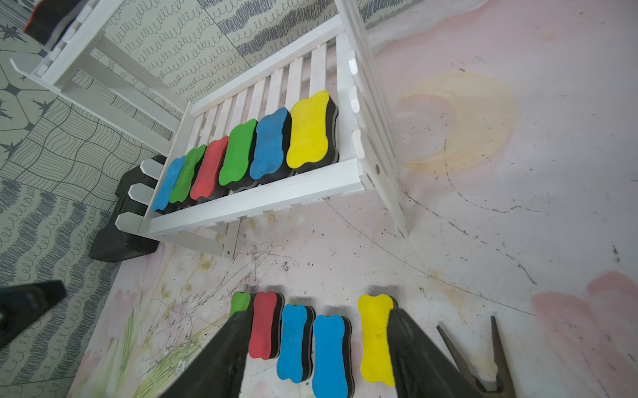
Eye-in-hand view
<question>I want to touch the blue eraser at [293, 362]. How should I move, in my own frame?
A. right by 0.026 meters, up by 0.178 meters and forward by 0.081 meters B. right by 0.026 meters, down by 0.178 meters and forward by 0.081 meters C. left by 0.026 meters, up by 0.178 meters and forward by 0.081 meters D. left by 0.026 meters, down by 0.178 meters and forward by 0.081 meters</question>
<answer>D</answer>
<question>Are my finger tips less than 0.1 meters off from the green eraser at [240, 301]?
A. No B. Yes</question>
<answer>A</answer>
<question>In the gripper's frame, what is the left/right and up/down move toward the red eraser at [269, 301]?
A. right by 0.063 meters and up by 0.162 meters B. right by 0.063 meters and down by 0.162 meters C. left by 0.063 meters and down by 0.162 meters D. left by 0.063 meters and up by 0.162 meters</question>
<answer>C</answer>
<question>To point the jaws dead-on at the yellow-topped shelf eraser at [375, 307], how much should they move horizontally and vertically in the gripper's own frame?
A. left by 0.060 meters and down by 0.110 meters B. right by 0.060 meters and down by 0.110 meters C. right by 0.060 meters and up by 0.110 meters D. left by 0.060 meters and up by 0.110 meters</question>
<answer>B</answer>
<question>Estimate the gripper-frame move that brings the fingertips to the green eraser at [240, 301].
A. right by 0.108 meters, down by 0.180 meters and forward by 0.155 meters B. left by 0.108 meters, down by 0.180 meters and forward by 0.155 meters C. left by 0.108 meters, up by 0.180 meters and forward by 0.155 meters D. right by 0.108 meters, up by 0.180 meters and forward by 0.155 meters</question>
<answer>B</answer>
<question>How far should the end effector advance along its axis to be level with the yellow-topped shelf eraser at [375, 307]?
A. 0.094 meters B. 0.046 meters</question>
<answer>A</answer>
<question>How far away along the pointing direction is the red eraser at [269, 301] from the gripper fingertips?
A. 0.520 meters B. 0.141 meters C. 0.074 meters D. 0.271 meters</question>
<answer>B</answer>
